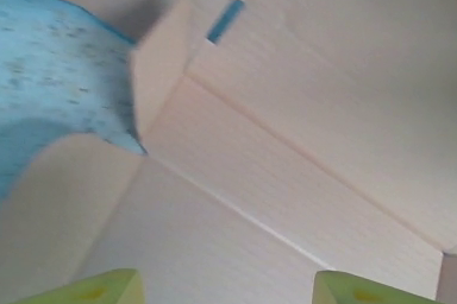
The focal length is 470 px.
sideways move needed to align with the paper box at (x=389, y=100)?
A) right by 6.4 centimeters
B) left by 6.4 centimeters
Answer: A
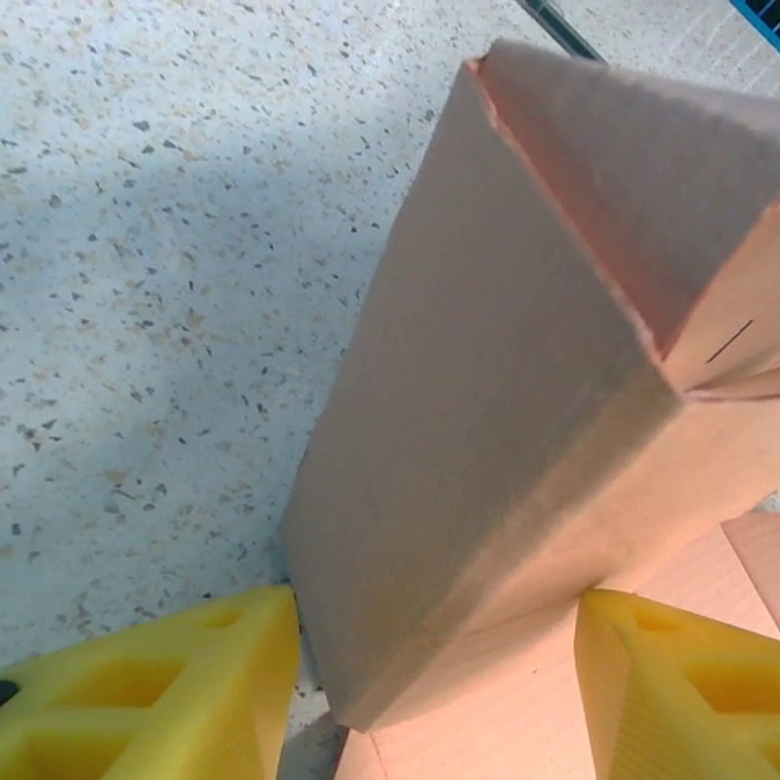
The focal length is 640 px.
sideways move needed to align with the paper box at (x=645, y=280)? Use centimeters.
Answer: right by 1.7 centimeters
